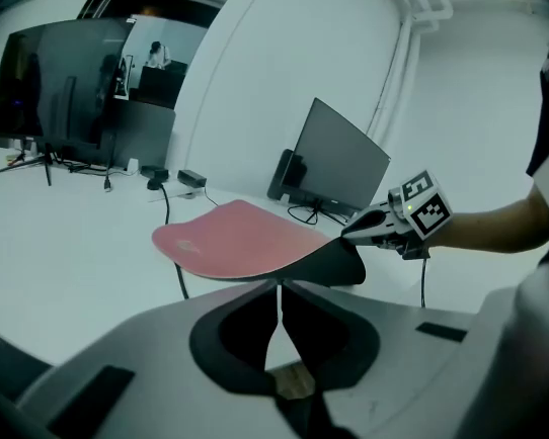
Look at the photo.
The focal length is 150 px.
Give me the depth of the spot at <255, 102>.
Approximately 550 millimeters
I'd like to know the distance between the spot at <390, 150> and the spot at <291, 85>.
Approximately 883 millimeters
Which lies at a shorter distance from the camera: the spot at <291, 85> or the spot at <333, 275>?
The spot at <333, 275>
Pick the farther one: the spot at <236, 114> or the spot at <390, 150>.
The spot at <390, 150>
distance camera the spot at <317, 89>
Approximately 607 millimeters
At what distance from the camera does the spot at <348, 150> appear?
Approximately 598 millimeters
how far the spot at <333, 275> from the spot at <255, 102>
Approximately 699 millimeters
